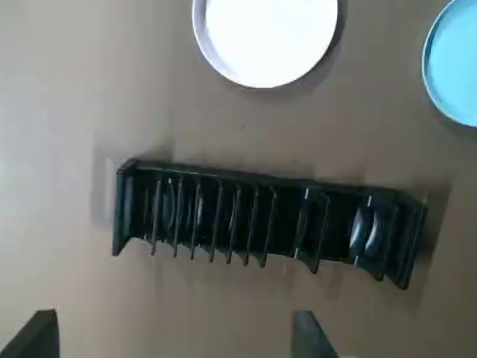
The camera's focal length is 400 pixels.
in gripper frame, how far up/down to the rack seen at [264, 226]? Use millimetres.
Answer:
down 64
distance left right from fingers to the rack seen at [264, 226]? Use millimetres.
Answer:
right 99
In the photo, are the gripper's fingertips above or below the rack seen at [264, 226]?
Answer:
below
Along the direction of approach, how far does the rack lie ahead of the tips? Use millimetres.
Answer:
402
